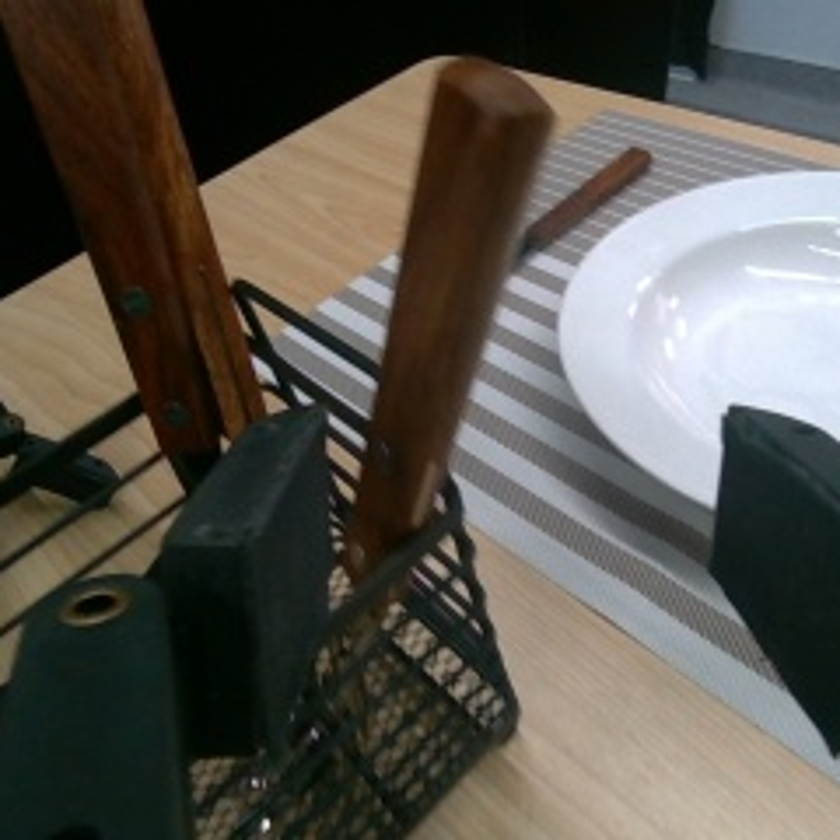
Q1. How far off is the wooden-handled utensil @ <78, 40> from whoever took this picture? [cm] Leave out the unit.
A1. 13

